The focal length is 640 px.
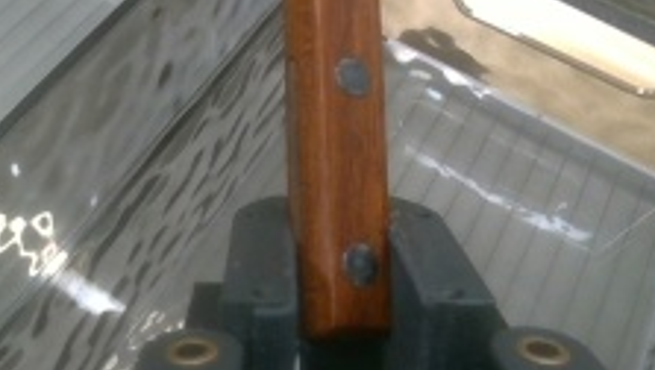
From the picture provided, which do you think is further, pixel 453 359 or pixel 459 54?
pixel 459 54

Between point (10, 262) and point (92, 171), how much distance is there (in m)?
0.036

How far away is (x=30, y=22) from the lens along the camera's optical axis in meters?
0.253

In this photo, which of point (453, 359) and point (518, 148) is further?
point (518, 148)

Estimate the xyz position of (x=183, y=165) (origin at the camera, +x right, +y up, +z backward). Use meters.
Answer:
(-0.038, 0.005, -0.168)

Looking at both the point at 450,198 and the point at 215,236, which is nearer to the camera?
the point at 215,236

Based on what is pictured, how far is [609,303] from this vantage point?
23.1cm

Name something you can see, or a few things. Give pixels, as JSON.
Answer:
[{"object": "wooden-handled utensil", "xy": [333, 74]}]

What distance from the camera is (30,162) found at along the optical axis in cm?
15.7

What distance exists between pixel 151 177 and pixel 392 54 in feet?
0.500

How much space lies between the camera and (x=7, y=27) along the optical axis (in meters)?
0.250

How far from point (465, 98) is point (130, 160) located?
13.8cm

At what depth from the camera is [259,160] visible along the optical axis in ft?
0.762

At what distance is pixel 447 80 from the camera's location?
10.70 inches

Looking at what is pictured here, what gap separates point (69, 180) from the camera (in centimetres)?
18.0

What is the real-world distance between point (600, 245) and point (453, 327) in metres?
0.194

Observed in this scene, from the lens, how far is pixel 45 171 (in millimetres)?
166

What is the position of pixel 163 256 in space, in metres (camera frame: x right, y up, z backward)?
(-0.049, -0.022, -0.187)
